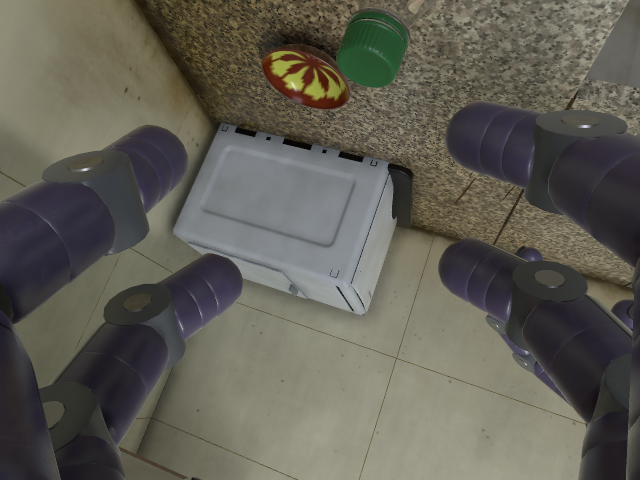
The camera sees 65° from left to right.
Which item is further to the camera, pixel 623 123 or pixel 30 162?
pixel 30 162

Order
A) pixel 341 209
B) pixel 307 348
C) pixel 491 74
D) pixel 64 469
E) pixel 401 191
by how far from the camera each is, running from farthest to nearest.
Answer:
pixel 307 348
pixel 401 191
pixel 341 209
pixel 491 74
pixel 64 469

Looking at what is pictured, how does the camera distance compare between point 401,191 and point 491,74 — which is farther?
point 401,191

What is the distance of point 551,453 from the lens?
978 millimetres

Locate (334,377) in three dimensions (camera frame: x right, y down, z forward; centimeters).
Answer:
(3.1, 29.8, 107.9)

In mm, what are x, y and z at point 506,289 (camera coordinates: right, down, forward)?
(53, 14, 141)

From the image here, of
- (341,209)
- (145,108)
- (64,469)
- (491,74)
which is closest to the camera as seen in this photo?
(64,469)

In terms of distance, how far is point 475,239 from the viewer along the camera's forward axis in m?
0.159

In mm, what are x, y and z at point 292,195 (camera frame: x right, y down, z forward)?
(-50, -81, 907)

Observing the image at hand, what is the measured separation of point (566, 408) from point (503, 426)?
13.0 cm

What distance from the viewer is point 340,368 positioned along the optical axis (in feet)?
3.553

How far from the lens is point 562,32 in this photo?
492 mm

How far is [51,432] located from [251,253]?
0.779 m

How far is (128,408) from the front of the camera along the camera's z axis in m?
0.120

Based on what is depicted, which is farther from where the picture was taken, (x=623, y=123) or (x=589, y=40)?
(x=589, y=40)

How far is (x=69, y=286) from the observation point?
2.394 ft

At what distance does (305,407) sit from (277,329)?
0.589ft

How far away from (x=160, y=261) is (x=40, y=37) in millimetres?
472

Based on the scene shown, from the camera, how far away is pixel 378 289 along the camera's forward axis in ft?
3.689

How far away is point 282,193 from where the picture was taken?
0.912 metres

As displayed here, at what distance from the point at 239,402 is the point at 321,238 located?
0.457 meters

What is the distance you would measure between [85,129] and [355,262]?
45.4cm

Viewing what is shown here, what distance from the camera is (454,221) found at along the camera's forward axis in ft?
3.436
